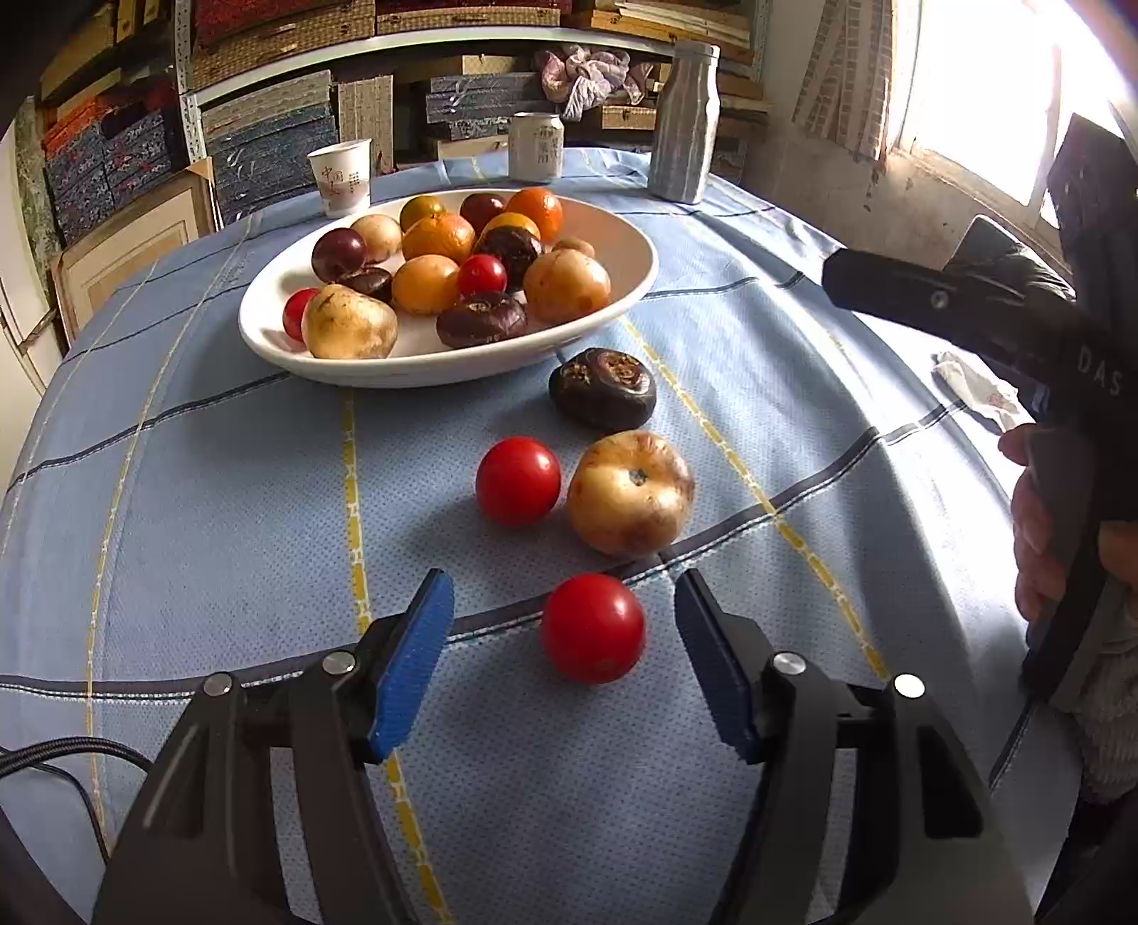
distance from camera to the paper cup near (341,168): 0.335 m
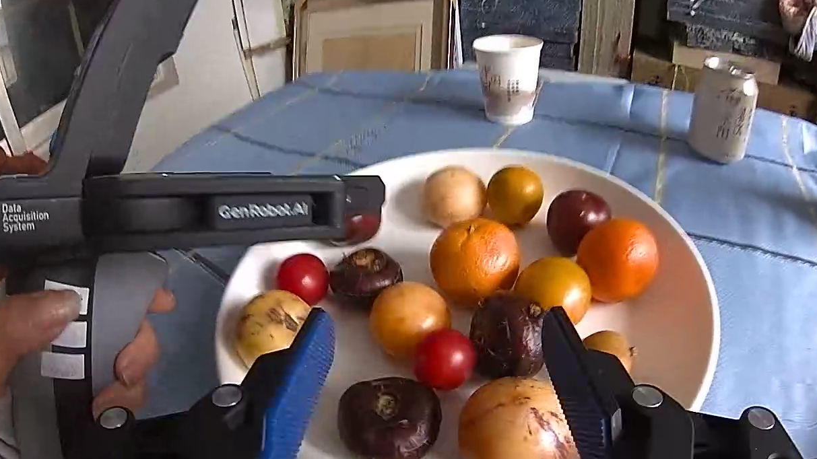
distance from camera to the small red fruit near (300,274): 0.212 m
